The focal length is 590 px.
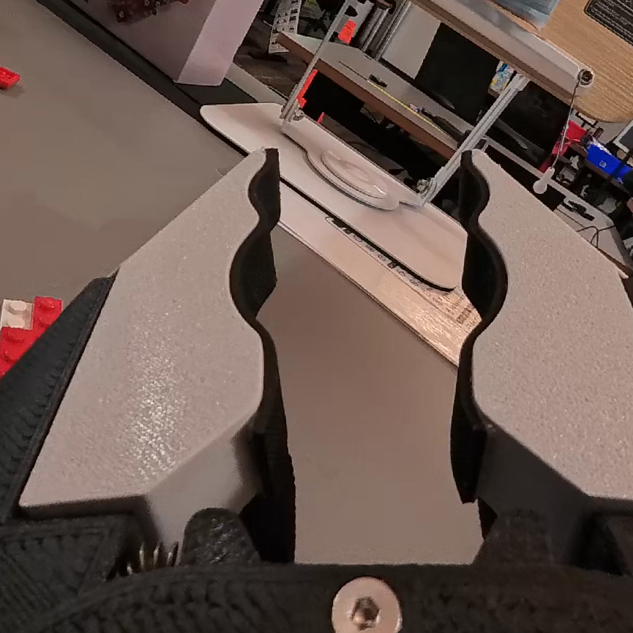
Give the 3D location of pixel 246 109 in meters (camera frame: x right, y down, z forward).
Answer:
(-0.055, -0.176, 0.470)

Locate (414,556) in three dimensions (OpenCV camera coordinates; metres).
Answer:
(0.035, 0.075, 0.211)

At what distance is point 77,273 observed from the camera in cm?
23.0

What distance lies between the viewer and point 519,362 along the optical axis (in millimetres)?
79

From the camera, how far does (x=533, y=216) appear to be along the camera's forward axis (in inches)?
4.07

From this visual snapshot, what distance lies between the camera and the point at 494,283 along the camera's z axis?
0.10 m

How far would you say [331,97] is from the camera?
1.72 m

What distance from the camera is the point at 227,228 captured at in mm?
106

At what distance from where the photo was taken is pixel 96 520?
6.9cm

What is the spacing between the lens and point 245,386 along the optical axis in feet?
0.26

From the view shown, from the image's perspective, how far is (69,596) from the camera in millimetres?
64
